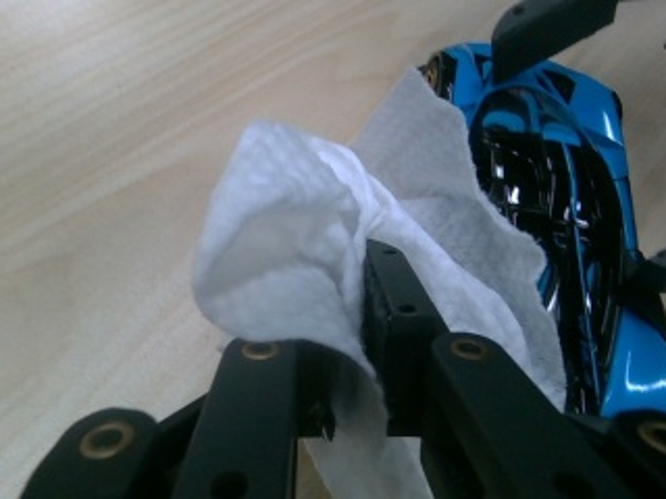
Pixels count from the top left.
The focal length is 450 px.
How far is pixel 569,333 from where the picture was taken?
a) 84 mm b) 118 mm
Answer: b
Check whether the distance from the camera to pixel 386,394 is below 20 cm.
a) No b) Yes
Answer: b
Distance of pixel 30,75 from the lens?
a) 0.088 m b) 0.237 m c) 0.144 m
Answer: c
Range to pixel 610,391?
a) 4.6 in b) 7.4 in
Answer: a
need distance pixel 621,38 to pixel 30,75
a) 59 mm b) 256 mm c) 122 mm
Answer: b
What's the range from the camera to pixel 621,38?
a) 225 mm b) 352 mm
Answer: a
